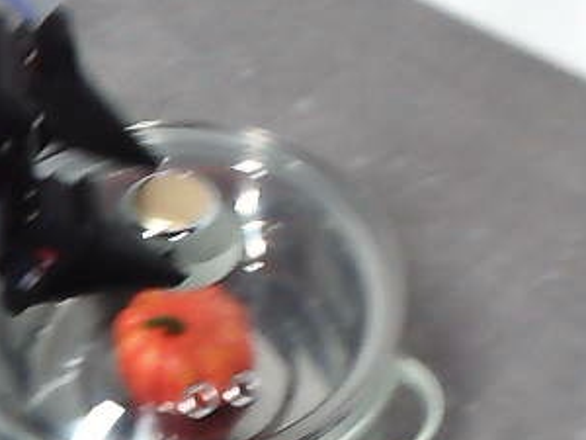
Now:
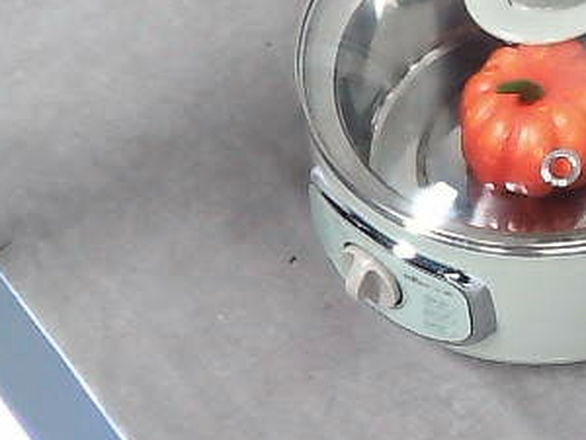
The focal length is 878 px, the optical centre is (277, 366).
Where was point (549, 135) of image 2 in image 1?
[194, 364]
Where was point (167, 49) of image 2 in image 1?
out of view
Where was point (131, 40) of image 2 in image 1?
out of view
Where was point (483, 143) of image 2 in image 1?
[138, 368]
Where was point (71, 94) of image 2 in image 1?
out of view
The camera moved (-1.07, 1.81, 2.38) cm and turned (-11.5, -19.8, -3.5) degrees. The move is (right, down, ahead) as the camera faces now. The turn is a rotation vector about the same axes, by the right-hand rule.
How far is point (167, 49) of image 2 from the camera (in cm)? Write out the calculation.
Match in image 1: out of view, so can't triangulate
Depth ≈ 66.3 cm
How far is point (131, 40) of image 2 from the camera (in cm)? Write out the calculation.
Match in image 1: out of view, so can't triangulate
Depth ≈ 67.5 cm
